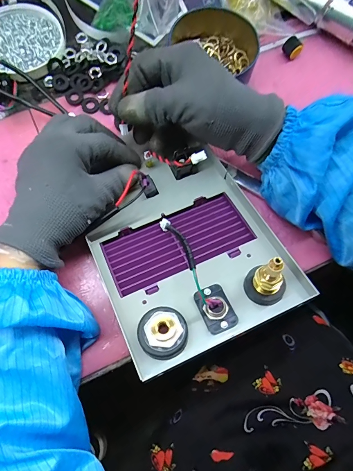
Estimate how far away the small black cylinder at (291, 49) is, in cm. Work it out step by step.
Endpoints: (300, 40), (284, 56)
True span ~ 2.5 cm
Span in the image = sqrt((300 - 284)**2 + (56 - 40)**2) = 23 px
Focal length ~ 310 px
Distance = focal length * true span / span in the image = 310 * 2.5 / 23 = 33.7 cm
